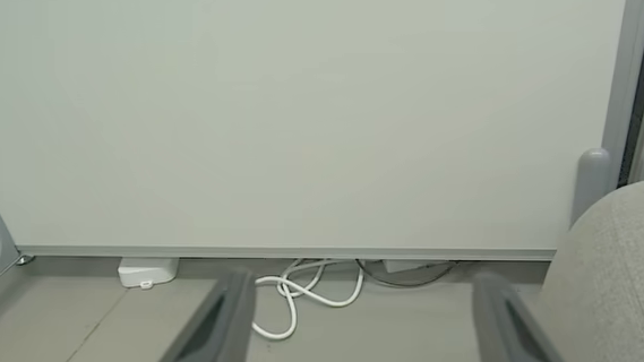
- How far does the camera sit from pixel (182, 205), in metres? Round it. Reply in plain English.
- Measured from the camera, pixel (182, 205) is 0.88m away.
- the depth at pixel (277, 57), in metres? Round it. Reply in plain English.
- The camera is separated from pixel (277, 57) by 0.74m.
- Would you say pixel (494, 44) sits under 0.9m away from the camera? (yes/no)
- yes
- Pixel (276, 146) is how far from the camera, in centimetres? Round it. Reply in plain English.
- The range from the camera to pixel (276, 146) is 80cm.
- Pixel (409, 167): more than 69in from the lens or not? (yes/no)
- no
